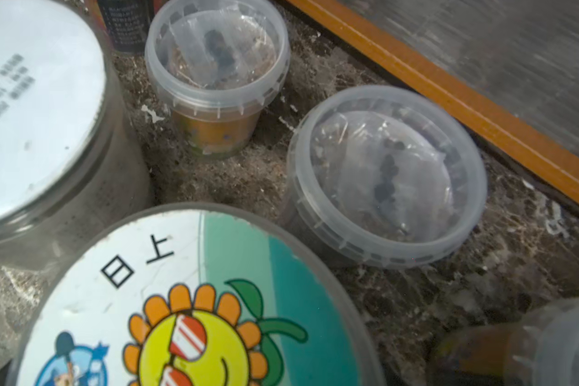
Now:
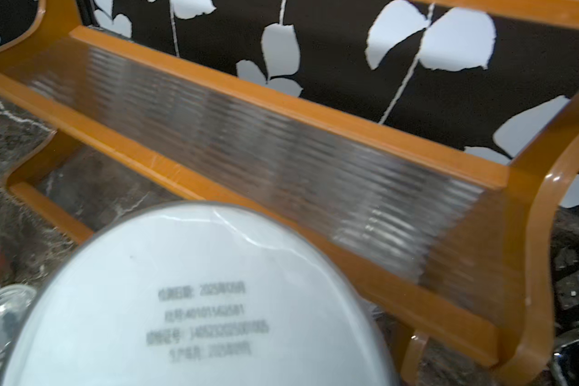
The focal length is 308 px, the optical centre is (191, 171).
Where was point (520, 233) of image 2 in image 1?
out of view
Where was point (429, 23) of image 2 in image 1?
out of view
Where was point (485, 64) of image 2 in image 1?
out of view
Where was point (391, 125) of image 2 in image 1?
out of view
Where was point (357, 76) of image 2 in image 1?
out of view
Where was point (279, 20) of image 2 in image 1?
out of view
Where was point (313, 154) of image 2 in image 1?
out of view
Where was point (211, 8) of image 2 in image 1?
out of view
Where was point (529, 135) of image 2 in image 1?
out of view
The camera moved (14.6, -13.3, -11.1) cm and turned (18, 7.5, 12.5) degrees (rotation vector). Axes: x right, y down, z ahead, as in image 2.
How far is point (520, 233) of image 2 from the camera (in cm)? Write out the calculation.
Same point in image 1: out of view, so can't triangulate
Depth by eye ≈ 17.8 cm
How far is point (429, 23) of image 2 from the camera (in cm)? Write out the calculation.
Same point in image 1: out of view, so can't triangulate
Depth by eye ≈ 39.0 cm
